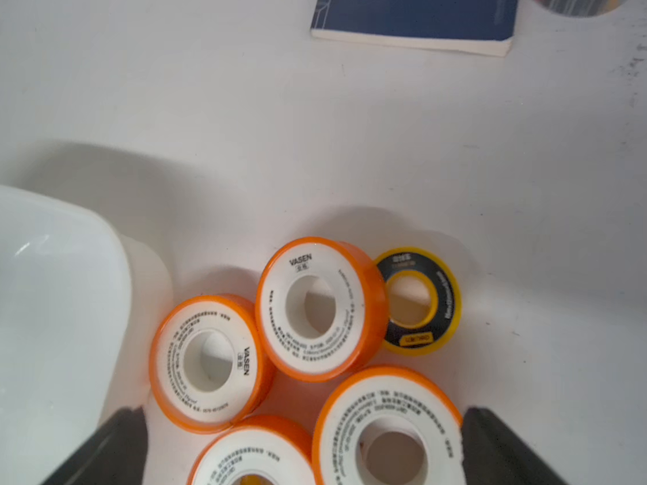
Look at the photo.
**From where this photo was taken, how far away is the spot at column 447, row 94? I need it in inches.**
roughly 9.9 inches

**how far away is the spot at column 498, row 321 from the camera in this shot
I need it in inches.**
roughly 8.9 inches

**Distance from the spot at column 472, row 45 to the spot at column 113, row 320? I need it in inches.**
roughly 11.5 inches

